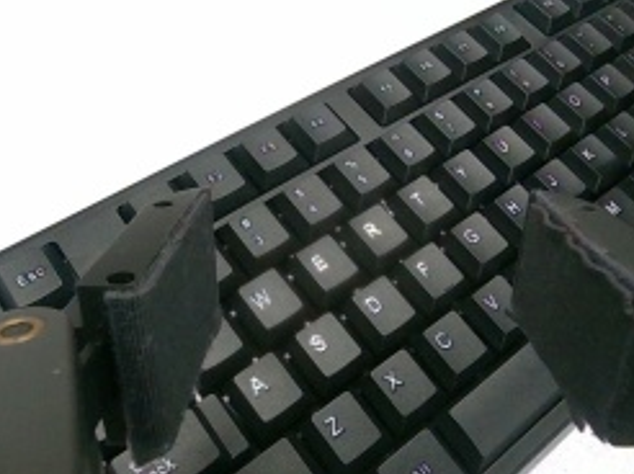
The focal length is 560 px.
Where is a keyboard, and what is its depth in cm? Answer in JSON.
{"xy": [377, 410], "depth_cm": 14.3}
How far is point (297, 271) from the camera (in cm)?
15.6
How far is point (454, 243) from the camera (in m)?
0.166
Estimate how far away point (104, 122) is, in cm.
19.9
